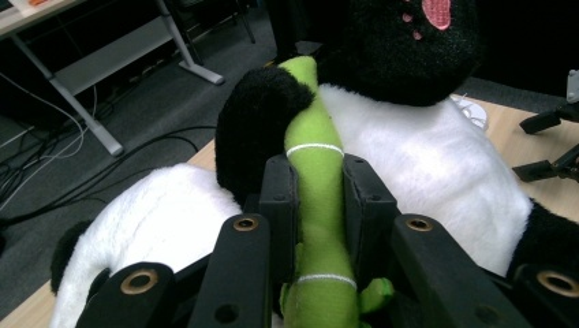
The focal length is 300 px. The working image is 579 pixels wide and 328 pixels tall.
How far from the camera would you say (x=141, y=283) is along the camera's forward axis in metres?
0.060

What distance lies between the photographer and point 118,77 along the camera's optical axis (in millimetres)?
2141

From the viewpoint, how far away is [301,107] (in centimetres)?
10.7

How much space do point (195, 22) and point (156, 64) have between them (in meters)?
0.489

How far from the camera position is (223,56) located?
224.8cm

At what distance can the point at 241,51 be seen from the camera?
2.246 metres

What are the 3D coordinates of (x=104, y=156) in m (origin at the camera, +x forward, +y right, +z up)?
(1.710, -1.074, 0.044)

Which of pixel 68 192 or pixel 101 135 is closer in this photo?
pixel 68 192

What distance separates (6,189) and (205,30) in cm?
177.8

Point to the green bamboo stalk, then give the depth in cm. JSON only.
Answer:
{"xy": [317, 205], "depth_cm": 8.8}

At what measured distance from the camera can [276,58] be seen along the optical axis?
77.24 inches

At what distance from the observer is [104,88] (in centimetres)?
209.0

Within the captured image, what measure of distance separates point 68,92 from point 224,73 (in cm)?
92.8

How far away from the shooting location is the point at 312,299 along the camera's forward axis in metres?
0.074

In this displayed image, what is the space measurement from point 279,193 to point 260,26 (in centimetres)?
268.9

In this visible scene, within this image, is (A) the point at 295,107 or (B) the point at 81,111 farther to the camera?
(B) the point at 81,111

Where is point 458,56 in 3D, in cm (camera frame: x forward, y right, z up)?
(9.7, 5.5, 3.5)
